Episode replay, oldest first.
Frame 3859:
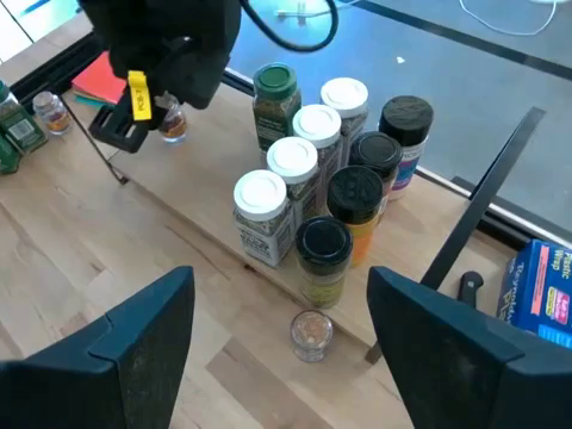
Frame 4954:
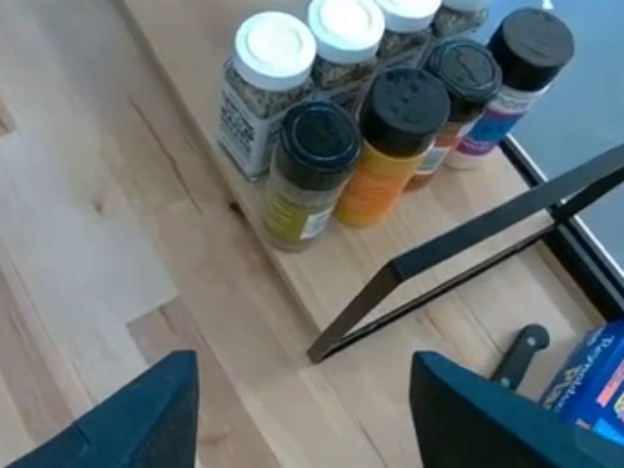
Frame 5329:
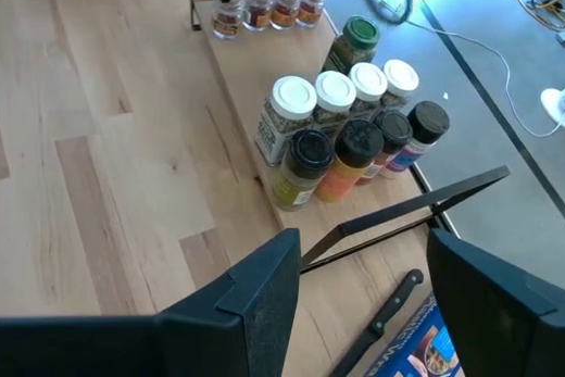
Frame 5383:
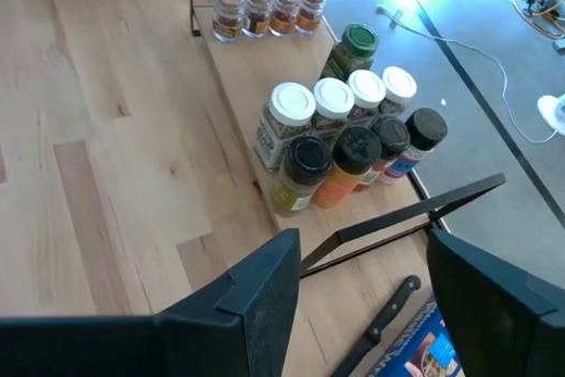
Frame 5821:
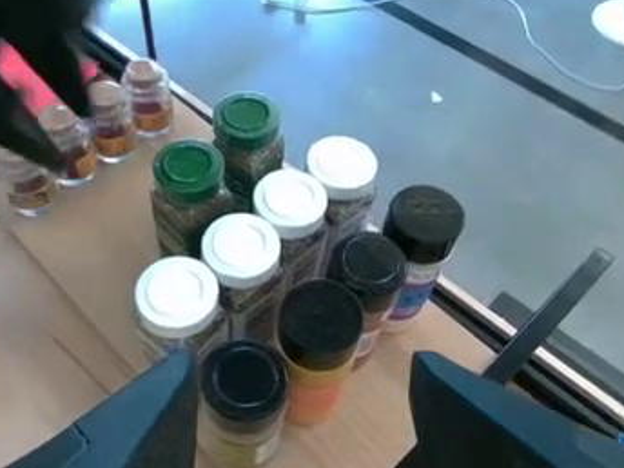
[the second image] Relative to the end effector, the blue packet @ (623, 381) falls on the right.
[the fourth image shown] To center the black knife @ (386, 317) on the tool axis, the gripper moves 5.4 cm to the right and 24.9 cm down.
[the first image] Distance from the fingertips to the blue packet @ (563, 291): 36.1 cm.
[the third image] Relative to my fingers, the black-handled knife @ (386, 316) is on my right.
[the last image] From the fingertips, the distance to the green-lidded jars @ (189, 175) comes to 26.9 cm.
